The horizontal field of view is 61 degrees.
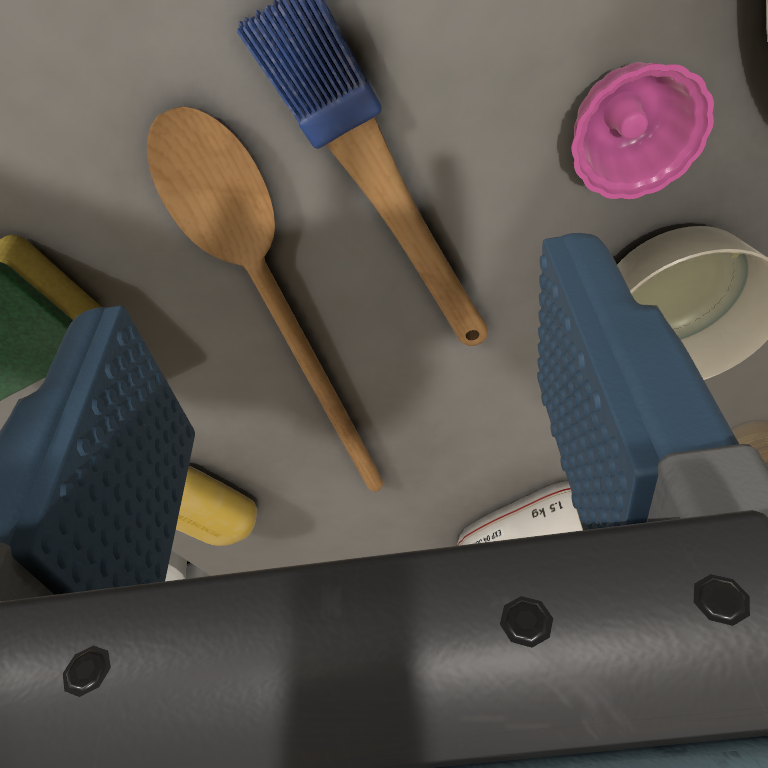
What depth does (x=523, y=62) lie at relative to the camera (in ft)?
0.922

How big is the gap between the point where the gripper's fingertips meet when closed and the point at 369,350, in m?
0.266

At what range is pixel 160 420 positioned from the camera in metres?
0.127

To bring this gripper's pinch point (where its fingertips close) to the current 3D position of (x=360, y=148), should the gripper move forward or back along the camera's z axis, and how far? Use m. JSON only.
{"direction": "forward", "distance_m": 0.164}

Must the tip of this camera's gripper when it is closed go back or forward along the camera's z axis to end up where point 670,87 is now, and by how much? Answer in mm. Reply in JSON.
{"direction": "forward", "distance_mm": 154}

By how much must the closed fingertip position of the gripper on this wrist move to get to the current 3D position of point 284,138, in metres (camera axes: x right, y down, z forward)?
(-0.039, -0.106, 0.169)

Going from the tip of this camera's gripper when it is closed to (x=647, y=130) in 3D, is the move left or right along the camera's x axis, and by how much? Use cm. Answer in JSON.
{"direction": "right", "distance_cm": 13.1}

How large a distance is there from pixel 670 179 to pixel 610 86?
5.6 centimetres

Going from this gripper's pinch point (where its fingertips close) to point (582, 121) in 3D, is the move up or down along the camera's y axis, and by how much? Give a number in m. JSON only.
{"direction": "up", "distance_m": 0.103}

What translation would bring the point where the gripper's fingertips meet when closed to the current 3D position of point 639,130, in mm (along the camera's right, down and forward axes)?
(120, -104, 155)

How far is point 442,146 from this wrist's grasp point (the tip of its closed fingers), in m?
0.207

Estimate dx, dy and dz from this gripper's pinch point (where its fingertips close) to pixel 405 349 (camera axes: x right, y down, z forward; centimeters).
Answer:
(2.1, -1.4, 26.6)

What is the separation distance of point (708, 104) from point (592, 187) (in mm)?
54

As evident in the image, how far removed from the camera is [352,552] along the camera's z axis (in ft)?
1.846

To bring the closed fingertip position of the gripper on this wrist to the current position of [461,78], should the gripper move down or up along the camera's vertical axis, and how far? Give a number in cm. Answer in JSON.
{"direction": "up", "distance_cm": 12.7}

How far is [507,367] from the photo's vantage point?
1.350 ft

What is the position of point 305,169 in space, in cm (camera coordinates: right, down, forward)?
(-3.8, -10.3, 31.1)

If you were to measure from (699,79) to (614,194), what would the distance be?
2.17 inches

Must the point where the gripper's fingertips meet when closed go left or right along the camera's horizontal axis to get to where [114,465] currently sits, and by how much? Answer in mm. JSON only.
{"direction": "left", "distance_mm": 38}

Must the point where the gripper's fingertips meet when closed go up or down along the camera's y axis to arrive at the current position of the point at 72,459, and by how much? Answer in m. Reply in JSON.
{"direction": "down", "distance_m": 0.019}
